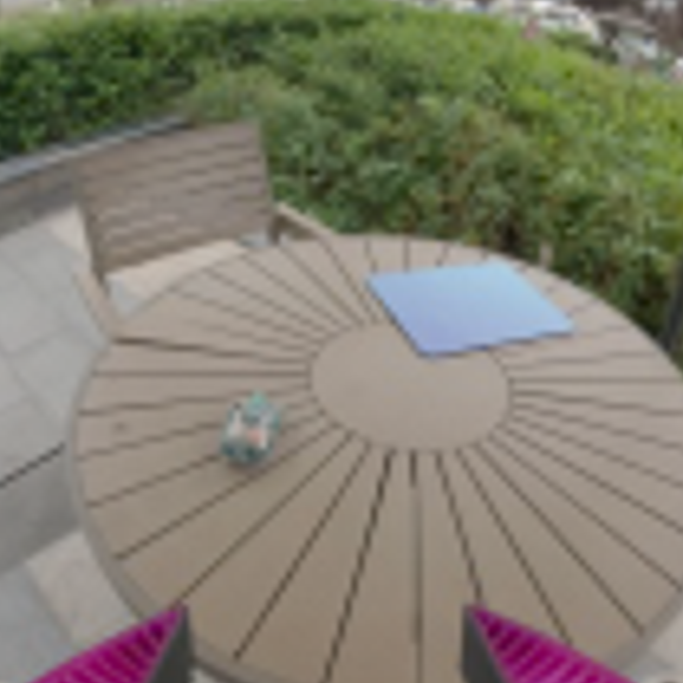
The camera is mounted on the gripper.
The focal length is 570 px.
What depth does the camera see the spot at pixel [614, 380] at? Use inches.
The range from the camera to the spot at pixel [614, 380] is 27.5 in.
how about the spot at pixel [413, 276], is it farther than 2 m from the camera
no
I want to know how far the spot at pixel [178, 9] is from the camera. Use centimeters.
The spot at pixel [178, 9] has a depth from the camera of 332.6 cm.
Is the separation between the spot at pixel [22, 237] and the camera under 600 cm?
yes
